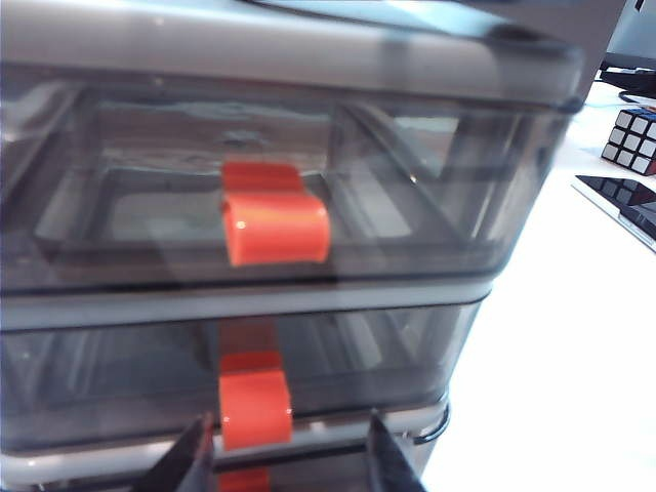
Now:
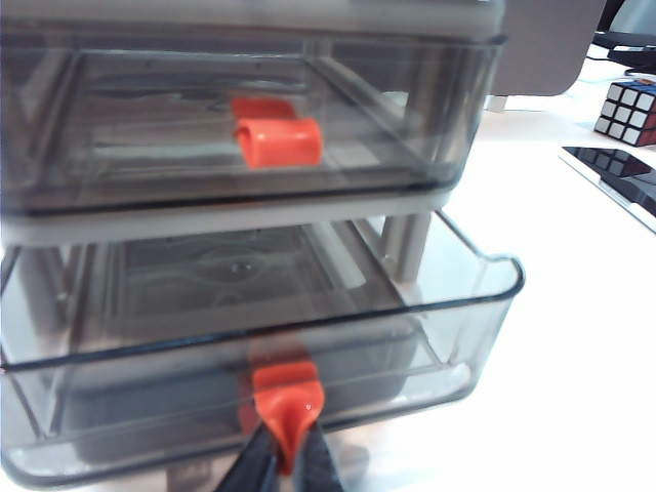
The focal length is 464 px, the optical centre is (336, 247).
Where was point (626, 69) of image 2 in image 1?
[621, 91]
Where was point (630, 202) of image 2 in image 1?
[653, 239]
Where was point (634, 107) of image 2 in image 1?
[644, 135]
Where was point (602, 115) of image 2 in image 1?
[609, 142]
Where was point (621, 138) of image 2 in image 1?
[630, 166]
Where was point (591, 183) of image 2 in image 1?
[609, 217]
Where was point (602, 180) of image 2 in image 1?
[621, 215]
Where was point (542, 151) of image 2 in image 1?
[554, 179]
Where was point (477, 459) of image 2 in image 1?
out of view
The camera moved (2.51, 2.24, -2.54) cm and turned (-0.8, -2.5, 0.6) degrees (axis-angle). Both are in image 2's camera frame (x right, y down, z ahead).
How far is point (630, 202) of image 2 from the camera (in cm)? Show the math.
Same point in image 1: (653, 239)
Lens distortion: small
Corrected for the turn = (653, 239) rotated by (0.8, 2.5, -0.6) degrees = (684, 229)
Disparity in x = 684 - 630 = 54 px
Pixels from centre = 684 - 336 = 348 px
Depth = (focal length · move right - pixels from centre · move ahead) / disparity = (464 · 2.51 - 348 · (-2.54)) / 54 = (1164.64 - (-883.92)) / 54 = 2048.56 / 54 = 37.9 cm
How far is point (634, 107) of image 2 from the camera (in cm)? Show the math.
Same point in image 1: (644, 135)
Lens distortion: small
Corrected for the turn = (644, 135) rotated by (0.8, 2.5, -0.6) degrees = (674, 121)
Disparity in x = 674 - 634 = 40 px
Pixels from centre = 674 - 336 = 338 px
Depth = (focal length · move right - pixels from centre · move ahead) / disparity = (464 · 2.51 - 338 · (-2.54)) / 40 = (1164.64 - (-858.52)) / 40 = 2023.16 / 40 = 50.6 cm
